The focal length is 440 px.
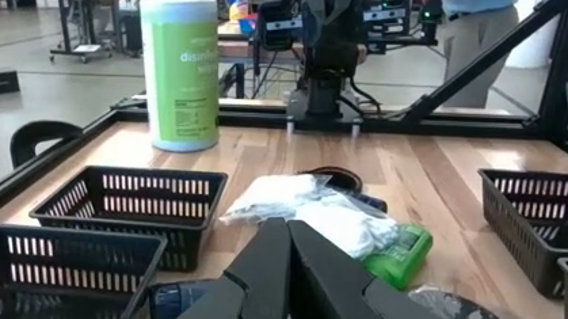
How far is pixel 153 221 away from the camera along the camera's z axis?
463 millimetres

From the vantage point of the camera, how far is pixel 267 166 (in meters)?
0.619

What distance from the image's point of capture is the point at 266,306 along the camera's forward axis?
2.52 inches

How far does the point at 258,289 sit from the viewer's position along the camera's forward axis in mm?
69

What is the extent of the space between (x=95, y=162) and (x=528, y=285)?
535mm

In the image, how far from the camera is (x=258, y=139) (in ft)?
2.359

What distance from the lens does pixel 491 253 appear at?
0.436m

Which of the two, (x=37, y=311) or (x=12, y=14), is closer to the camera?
(x=37, y=311)

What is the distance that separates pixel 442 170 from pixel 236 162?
286 mm

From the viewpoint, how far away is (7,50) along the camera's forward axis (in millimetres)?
4416

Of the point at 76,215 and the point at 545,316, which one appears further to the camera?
the point at 76,215

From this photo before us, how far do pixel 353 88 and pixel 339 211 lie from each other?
406mm

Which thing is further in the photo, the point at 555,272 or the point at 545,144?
the point at 545,144

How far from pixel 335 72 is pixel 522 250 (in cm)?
41.6

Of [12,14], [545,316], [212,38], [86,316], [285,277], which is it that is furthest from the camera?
[12,14]

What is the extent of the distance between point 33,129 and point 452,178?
590 mm

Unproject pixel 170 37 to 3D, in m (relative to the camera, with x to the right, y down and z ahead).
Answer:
(-0.155, -0.166, 0.590)

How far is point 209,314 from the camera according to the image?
61mm

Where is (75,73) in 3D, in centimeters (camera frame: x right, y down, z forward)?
(-216.7, -88.7, 440.4)

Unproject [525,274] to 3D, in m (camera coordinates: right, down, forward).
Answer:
(0.214, 0.103, 0.405)

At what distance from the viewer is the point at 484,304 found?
36.5 centimetres

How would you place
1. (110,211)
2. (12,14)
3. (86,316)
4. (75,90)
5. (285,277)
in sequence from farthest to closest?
(12,14), (75,90), (110,211), (86,316), (285,277)

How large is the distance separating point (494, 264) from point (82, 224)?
0.379 metres
